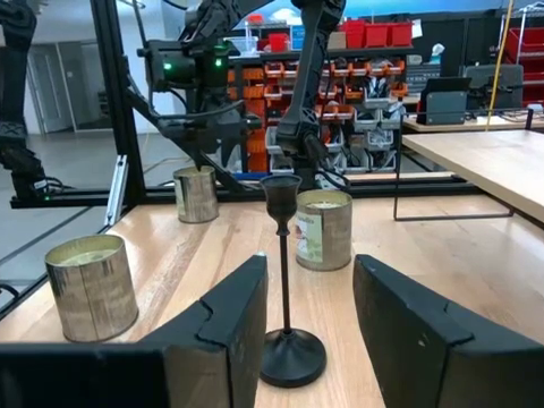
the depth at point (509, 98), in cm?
240 centimetres
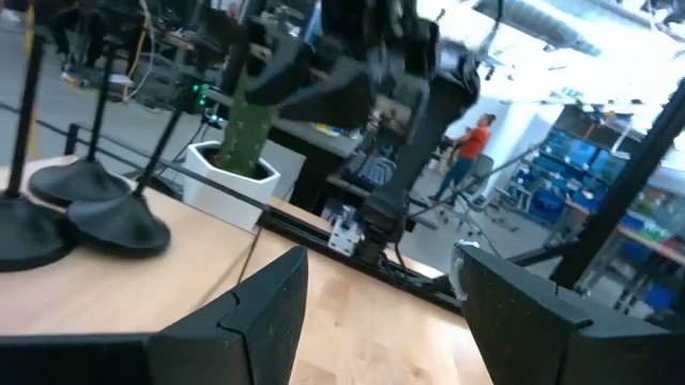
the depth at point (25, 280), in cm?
19 centimetres
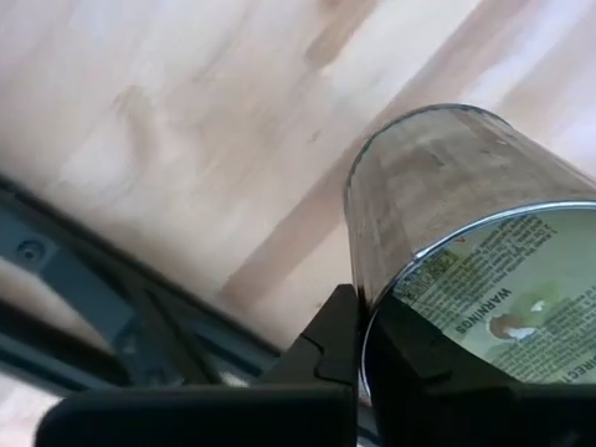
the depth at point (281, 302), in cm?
24 centimetres
